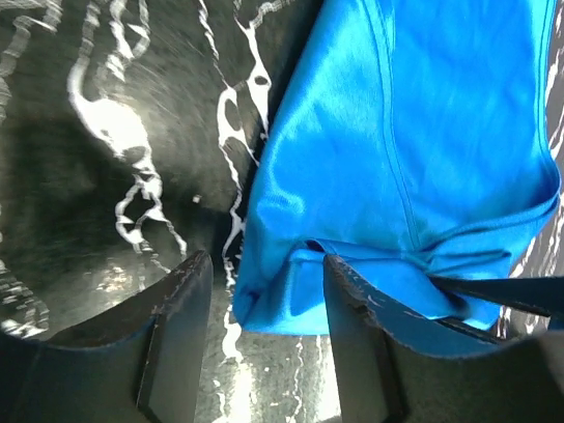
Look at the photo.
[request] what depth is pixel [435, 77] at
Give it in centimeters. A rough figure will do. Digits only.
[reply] 23
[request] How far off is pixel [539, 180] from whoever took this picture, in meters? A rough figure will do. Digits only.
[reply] 0.32
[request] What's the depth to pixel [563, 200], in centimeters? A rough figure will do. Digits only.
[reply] 38
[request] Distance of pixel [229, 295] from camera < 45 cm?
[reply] Yes
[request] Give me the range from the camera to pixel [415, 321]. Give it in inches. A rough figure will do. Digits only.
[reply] 3
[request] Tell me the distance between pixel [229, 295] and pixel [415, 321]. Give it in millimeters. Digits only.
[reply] 120
